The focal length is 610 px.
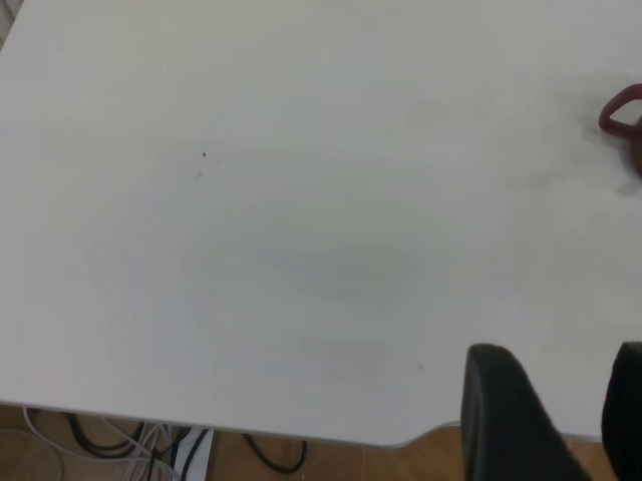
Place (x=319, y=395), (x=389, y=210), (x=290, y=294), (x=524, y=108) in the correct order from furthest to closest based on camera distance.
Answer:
(x=524, y=108) > (x=389, y=210) > (x=290, y=294) > (x=319, y=395)

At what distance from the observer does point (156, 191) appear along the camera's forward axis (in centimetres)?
54.2

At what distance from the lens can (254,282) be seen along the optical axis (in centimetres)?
50.7

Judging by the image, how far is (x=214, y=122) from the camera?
0.576m

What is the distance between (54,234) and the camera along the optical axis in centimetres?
52.1

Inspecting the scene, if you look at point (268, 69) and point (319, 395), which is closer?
point (319, 395)

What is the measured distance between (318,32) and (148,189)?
0.239 m

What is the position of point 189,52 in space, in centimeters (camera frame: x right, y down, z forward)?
(-13.7, -19.3, 61.1)

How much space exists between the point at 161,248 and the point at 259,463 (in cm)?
90.9

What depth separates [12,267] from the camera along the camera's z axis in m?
0.508

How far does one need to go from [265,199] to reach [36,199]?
0.644 feet

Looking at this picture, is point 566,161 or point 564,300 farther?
point 566,161

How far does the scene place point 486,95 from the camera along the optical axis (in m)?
0.598

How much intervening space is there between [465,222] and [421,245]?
0.149 feet

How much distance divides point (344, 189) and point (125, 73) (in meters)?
0.245

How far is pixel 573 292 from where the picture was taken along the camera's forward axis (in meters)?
0.510

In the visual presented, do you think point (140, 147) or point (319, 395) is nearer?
point (319, 395)

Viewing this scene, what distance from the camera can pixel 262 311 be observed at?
0.497 meters

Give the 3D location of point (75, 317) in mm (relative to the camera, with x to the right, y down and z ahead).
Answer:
(-200, 55, 491)

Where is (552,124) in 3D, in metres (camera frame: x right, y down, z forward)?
(0.211, -0.116, 0.584)

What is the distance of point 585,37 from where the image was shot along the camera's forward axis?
0.633 m

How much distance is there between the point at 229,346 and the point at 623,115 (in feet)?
1.390

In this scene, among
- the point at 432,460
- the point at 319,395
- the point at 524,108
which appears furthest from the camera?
the point at 432,460
